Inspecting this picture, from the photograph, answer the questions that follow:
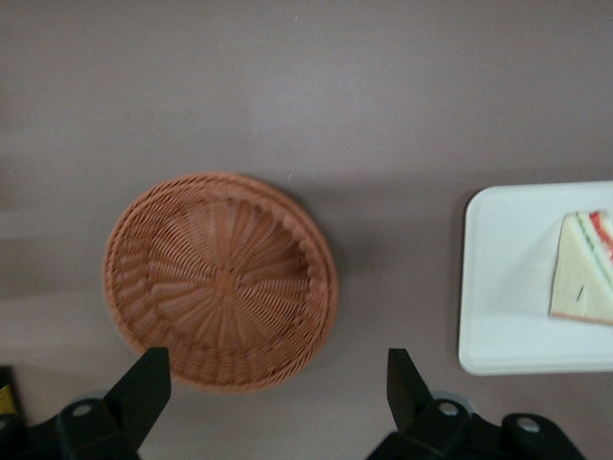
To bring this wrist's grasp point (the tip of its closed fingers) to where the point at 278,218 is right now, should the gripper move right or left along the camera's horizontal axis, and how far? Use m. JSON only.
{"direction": "left", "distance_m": 0.026}

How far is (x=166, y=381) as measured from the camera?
0.146m

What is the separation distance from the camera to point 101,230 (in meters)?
0.501

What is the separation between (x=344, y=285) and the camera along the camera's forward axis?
0.507 m

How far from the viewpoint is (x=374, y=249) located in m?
0.494

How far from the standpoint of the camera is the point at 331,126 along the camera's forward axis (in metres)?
0.456

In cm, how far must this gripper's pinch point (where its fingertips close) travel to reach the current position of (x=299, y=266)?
32.5

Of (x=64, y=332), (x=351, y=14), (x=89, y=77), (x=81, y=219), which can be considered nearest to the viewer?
(x=351, y=14)

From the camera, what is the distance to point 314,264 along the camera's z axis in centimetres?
46.3

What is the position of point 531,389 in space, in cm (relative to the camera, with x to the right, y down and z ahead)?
(32.4, 22.6, 53.9)

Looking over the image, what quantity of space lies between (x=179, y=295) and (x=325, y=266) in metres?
0.213

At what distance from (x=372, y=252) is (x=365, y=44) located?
0.254 m

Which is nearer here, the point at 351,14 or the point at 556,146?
the point at 351,14

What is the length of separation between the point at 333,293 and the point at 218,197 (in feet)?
0.606

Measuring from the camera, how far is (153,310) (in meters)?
0.508

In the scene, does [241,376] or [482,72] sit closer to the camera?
[482,72]

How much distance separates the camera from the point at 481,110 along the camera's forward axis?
0.445m

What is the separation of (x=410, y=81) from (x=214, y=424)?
563 mm

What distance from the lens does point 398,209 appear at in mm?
479

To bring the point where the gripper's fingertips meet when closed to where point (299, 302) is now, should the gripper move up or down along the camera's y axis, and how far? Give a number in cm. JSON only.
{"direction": "down", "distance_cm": 3.8}

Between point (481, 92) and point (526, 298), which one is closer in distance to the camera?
point (481, 92)

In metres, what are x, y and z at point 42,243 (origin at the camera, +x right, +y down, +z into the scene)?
(-0.368, 0.012, 0.510)

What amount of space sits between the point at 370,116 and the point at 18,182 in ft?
1.531

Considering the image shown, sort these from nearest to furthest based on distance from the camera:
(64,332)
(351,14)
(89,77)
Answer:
(351,14) < (89,77) < (64,332)

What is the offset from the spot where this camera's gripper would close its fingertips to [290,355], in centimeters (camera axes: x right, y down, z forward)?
(-1.2, 10.6, 32.7)

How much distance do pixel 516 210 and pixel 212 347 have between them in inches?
17.63

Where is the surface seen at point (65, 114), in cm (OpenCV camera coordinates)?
(-30.6, -15.2, 46.4)
